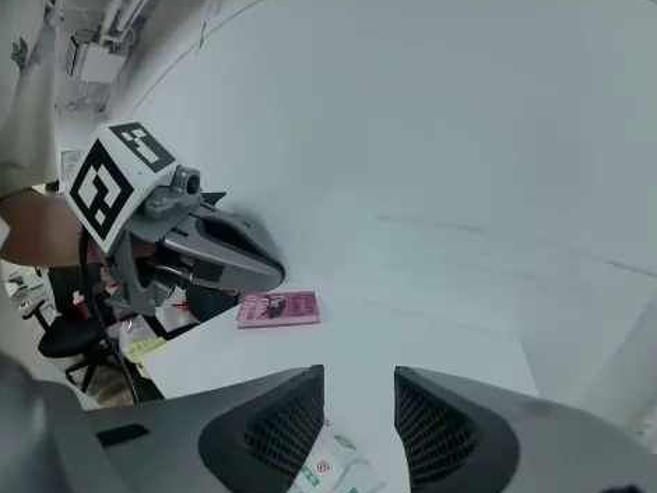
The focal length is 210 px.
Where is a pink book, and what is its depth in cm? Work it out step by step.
Pixel: (278, 309)
Opposite edges: (238, 312), (318, 307)
Span in the image = sqrt((318 - 238)**2 + (312 - 307)**2) = 80 px
True span ~ 26.0 cm
Depth = focal length * true span / span in the image = 210 * 26.0 / 80 = 68.2 cm
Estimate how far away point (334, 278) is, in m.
0.821
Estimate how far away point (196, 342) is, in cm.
49.9
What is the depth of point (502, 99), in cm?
43.1
